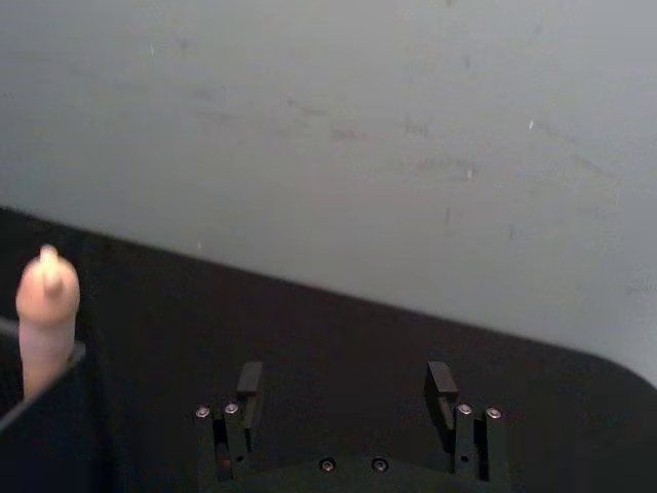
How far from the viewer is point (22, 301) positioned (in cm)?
12.4

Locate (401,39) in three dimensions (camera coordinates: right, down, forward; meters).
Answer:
(0.062, -0.170, 0.329)

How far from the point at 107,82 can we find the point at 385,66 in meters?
0.273

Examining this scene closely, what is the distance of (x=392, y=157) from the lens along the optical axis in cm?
37.2

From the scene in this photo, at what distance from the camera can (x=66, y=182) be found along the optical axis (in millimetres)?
457

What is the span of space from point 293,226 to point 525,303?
0.250 metres

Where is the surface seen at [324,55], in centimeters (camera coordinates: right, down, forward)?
(-0.1, -16.4, 34.7)

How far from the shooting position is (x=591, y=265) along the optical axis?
379 millimetres

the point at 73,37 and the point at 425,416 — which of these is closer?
the point at 425,416

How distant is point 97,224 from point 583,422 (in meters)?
0.528

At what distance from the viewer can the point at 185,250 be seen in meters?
0.463

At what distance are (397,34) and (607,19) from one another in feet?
0.500

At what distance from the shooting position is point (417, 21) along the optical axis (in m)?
0.321

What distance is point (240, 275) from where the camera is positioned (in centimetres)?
43.2

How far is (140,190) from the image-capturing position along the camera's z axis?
44.2cm

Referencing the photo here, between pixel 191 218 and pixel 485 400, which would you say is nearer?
pixel 485 400
